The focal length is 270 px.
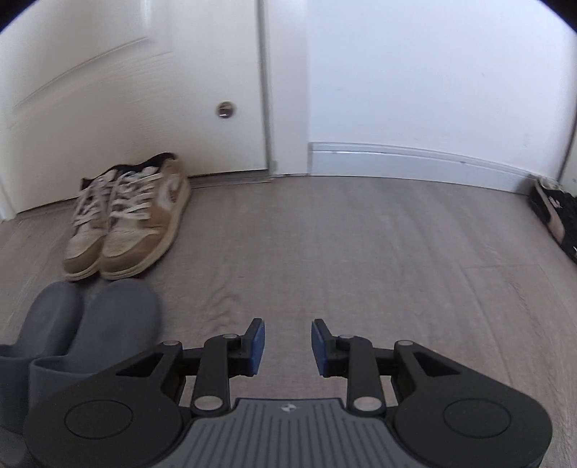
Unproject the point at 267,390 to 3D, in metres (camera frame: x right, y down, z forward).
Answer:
(-0.017, 0.110, 0.216)

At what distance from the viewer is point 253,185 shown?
1.515 ft

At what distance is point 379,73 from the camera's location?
13.90 inches

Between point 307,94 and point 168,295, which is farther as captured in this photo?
point 307,94

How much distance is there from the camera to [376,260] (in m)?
0.324

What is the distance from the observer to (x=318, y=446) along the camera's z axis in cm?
4.3

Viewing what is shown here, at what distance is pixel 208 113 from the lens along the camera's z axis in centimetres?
40.1

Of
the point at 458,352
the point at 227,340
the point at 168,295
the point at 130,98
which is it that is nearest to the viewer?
the point at 227,340

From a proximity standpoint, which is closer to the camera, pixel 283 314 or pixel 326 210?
pixel 283 314

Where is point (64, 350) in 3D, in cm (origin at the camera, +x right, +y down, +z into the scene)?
(-26.4, 10.5, 22.8)

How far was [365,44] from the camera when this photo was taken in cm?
31.5

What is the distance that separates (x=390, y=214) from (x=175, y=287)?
321 mm

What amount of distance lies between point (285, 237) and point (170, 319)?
18.1 centimetres

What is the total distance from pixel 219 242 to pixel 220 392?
1.020 ft

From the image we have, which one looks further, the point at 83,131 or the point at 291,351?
the point at 83,131

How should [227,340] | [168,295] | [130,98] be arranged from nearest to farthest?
[227,340], [168,295], [130,98]

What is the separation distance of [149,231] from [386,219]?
33.7 centimetres

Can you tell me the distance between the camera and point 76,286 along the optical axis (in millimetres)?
301

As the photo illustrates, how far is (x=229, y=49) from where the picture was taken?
32.0 cm

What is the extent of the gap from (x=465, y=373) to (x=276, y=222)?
0.341 meters

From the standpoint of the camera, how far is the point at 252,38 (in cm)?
30.9

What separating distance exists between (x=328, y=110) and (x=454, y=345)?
40.4cm

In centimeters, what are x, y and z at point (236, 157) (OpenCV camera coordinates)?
(-9.2, -19.5, 46.5)
